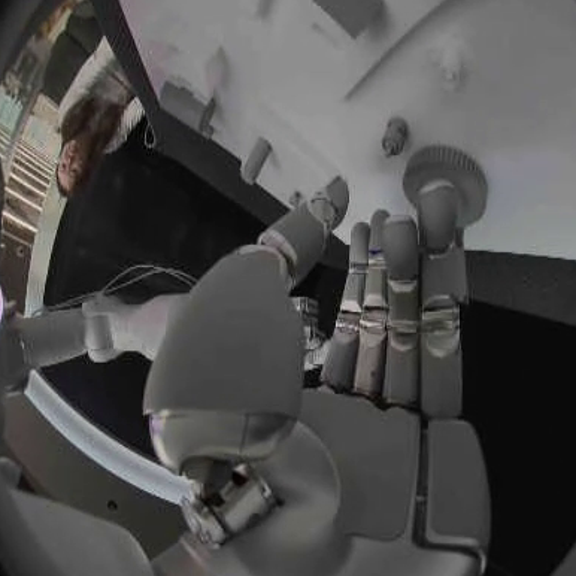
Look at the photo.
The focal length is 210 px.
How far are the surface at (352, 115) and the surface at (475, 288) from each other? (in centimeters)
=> approx. 24.9 centimeters
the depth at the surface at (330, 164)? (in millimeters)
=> approx. 170 millimeters
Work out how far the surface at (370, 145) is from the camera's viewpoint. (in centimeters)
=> approx. 12.6 centimeters
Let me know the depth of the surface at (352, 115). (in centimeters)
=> approx. 11.1 centimeters
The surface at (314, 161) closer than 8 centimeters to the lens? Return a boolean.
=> false
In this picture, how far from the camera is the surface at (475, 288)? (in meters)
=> approx. 0.199 meters
